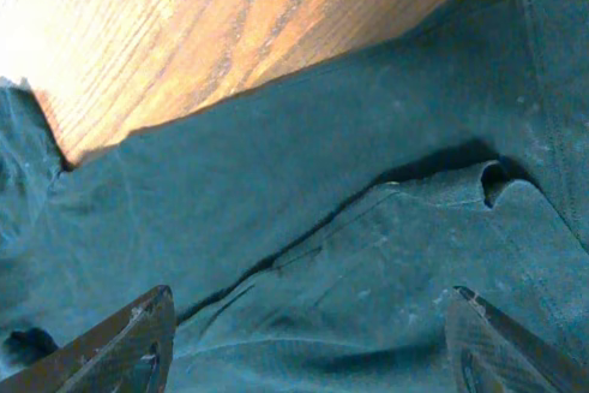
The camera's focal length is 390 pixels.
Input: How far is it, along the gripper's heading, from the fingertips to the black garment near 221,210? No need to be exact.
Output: 14 centimeters
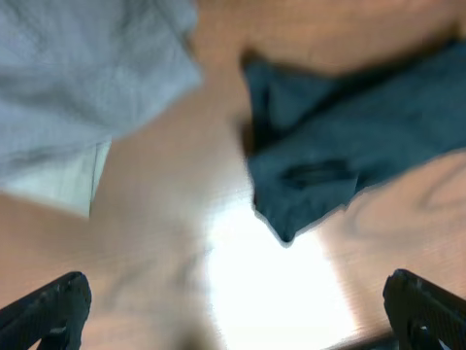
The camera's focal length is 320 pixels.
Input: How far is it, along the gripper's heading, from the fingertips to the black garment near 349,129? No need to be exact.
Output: 22 centimeters
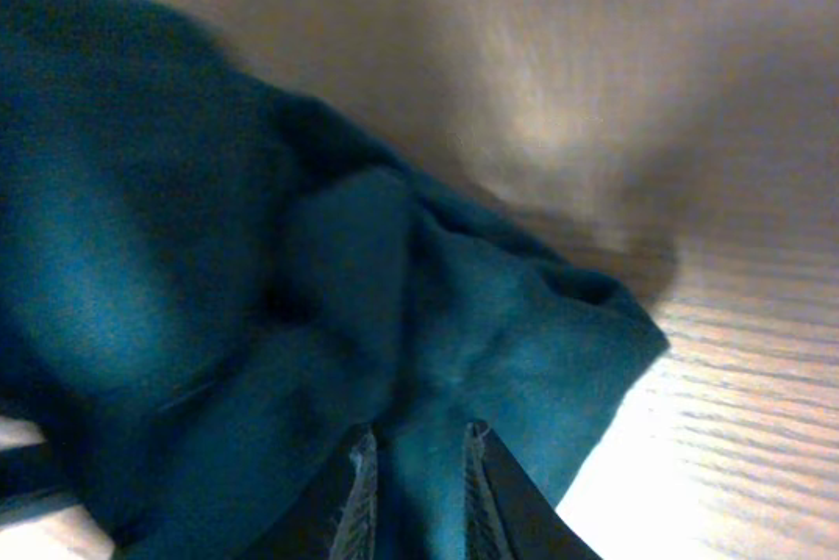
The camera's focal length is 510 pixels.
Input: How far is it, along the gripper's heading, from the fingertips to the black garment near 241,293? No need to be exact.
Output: 6 centimeters
